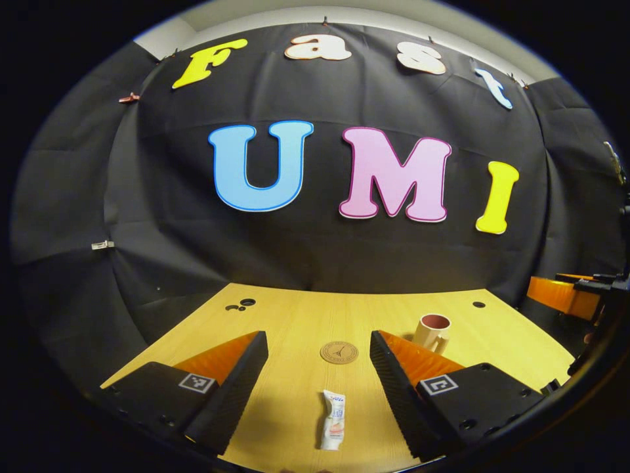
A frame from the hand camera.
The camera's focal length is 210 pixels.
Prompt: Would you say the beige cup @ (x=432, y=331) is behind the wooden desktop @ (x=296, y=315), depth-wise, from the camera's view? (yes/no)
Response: no

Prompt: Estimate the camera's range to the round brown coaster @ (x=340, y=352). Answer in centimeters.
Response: 41.0 cm

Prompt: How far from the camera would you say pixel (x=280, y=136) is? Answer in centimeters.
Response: 53.6 cm

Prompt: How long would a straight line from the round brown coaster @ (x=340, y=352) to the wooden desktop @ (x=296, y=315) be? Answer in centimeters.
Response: 19.5 cm

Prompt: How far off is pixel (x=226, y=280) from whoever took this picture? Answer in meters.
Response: 0.706 m

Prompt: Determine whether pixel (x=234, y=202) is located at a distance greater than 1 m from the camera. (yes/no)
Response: no

